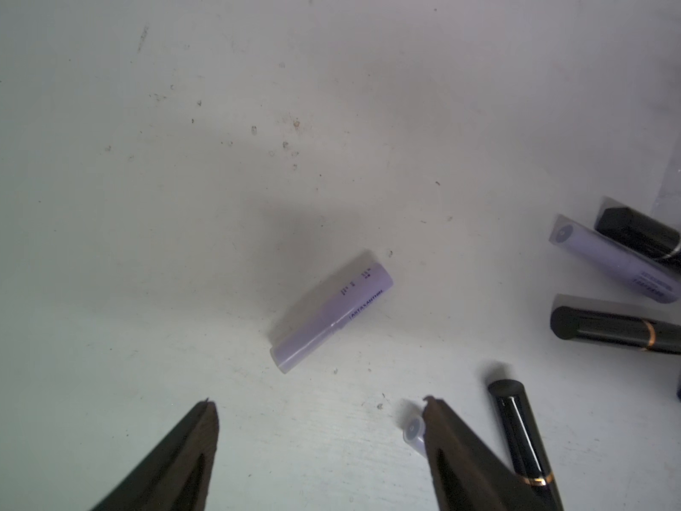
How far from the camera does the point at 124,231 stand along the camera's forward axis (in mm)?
165

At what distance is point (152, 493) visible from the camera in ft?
0.19

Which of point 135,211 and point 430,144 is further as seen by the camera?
point 430,144

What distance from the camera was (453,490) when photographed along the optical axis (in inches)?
3.19

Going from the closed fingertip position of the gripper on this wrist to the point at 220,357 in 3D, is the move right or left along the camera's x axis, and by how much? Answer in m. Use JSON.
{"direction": "left", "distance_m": 0.067}

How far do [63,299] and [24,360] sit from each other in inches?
1.50

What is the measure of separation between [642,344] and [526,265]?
0.247 feet

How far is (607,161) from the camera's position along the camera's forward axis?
210mm

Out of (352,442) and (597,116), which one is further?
(597,116)

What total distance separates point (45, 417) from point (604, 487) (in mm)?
346

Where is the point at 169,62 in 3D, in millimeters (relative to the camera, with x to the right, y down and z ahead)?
(-109, -114, 173)

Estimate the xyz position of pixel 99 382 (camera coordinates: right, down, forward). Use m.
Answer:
(-0.142, 0.070, 0.160)

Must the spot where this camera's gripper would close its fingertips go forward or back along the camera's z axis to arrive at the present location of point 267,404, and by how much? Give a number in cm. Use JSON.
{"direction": "forward", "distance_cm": 7.6}

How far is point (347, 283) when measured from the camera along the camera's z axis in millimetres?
182

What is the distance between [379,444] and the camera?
0.18 m

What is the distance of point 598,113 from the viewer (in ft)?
0.69

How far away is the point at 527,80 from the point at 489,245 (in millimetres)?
112

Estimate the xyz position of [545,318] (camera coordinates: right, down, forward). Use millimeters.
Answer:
(135, 39, 198)

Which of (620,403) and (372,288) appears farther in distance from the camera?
(620,403)

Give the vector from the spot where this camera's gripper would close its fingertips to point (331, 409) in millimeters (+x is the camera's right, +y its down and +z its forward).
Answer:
(0, 39, 81)

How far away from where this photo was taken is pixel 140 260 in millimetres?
165

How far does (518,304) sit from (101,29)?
0.31 metres

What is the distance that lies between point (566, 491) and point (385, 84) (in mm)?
272

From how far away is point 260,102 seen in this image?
17.9 centimetres

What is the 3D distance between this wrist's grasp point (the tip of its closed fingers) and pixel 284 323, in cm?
8.5
